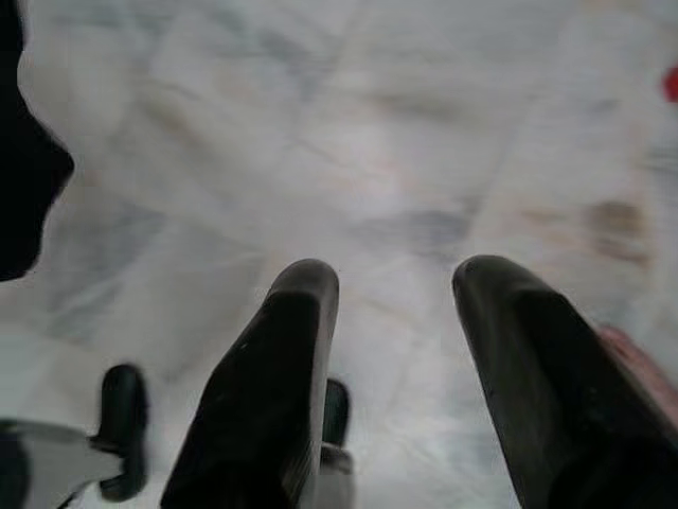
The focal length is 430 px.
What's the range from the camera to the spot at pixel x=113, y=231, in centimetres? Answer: Its depth is about 75.7 cm.
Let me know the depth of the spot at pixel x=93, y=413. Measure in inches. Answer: It's 26.1 in away.
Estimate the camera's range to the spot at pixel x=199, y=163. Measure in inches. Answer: It's about 29.5 in away.
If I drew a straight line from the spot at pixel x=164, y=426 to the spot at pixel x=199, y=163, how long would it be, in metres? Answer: Close to 0.432 m.
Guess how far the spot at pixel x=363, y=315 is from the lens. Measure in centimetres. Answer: Estimated at 63.3 cm.
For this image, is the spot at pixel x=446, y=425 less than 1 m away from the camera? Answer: Yes
